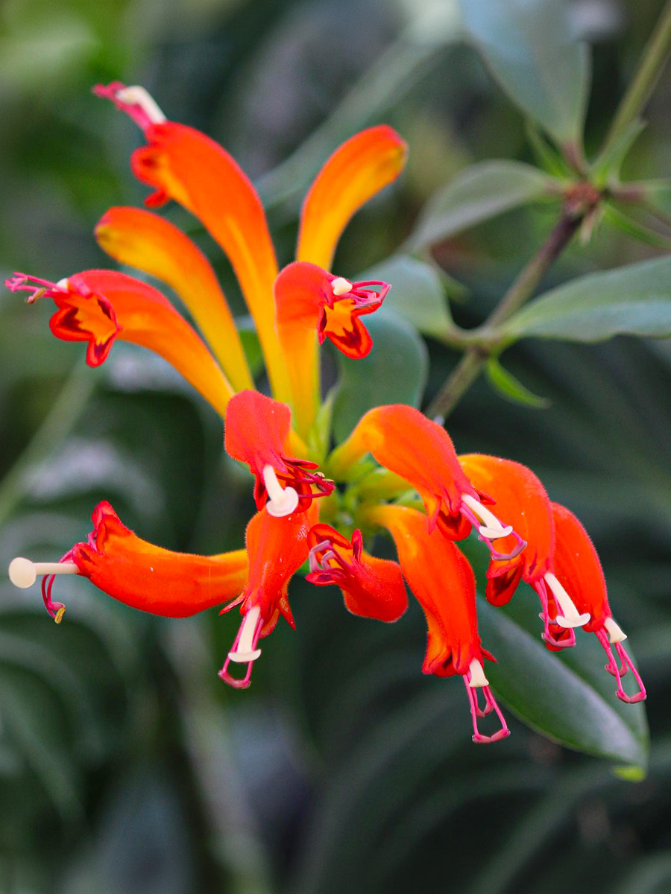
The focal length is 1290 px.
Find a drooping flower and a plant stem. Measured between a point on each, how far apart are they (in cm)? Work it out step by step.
Drooping flower: pixel (139, 571), depth ≈ 28.7 cm
Plant stem: pixel (505, 313), depth ≈ 35.8 cm
Difference in the image plane ≈ 11.1 cm
Depth difference = 35.8 - 28.7 = 7.1 cm
Straight-line distance = sqrt(difference in the image plane^2 + depth difference^2) = sqrt(11.1^2 + 7.1^2) = 13.2 cm
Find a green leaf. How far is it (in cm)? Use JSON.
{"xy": [560, 685], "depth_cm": 31.0}
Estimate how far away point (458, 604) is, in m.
0.28
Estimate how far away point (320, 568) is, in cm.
28.4
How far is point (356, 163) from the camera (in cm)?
33.3
